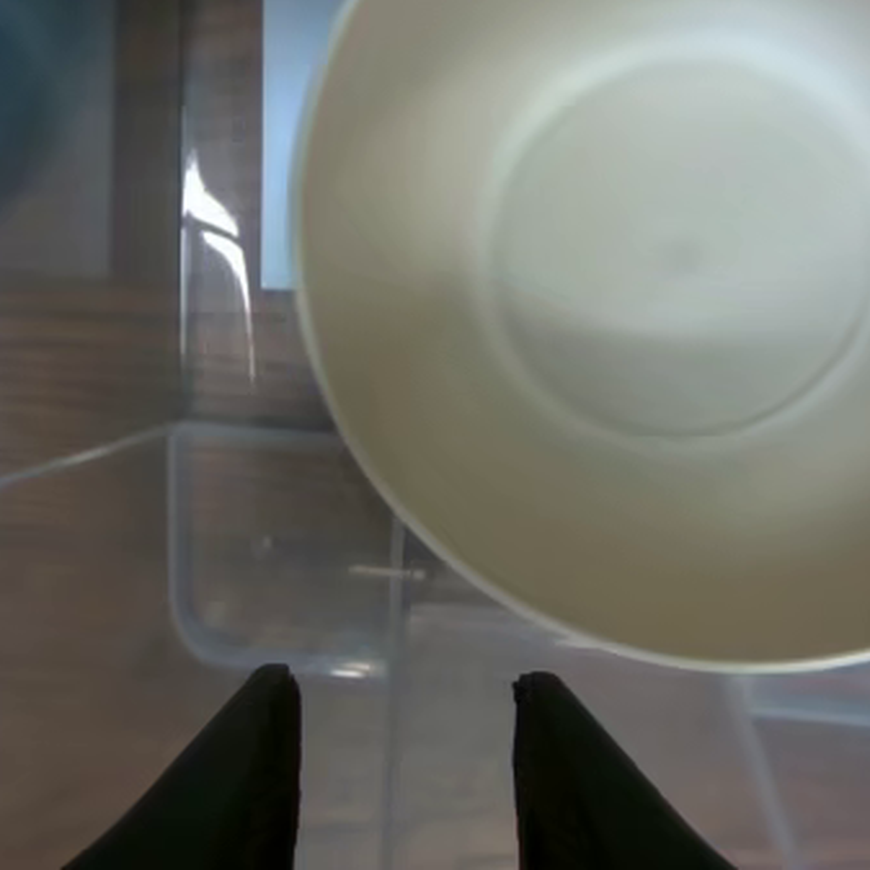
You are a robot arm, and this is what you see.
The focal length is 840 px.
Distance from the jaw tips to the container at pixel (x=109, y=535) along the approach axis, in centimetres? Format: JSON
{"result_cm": 14.6}
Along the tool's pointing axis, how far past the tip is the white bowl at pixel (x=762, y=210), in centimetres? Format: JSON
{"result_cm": 14.2}
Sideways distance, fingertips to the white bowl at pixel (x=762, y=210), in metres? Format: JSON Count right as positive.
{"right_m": 0.089}
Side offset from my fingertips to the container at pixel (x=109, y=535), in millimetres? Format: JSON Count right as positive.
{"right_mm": -94}
